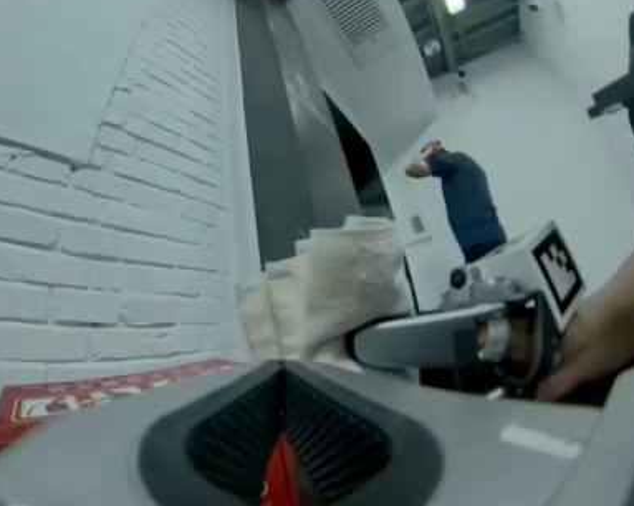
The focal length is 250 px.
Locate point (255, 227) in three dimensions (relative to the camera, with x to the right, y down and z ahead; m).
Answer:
(-0.177, -0.075, 0.705)

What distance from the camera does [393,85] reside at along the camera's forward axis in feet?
7.533

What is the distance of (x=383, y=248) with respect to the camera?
5.81 inches

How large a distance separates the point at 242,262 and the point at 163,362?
32.7 cm

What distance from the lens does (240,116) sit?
2.680ft

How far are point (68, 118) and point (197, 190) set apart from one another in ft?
1.179

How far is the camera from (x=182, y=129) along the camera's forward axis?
599 mm

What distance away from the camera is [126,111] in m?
0.447

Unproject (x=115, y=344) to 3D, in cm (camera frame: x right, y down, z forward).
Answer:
(-35.0, 17.2, 34.0)

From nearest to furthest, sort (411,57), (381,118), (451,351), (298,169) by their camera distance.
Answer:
(451,351)
(298,169)
(411,57)
(381,118)

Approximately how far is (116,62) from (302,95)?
0.642 metres

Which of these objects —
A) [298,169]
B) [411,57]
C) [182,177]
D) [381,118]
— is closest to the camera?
[182,177]

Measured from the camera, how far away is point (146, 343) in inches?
15.44

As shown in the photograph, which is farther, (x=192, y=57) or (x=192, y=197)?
(x=192, y=57)

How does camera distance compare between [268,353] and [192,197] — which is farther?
[192,197]

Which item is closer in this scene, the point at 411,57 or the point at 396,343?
the point at 396,343

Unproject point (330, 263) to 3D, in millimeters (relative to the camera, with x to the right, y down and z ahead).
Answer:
(8, 6, 145)

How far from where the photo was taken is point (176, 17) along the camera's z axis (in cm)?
66.6

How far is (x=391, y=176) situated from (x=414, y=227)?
74.7cm

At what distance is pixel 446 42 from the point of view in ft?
7.651

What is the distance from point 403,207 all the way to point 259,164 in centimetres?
261.5

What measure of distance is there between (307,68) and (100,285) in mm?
1263

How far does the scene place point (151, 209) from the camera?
0.470 meters
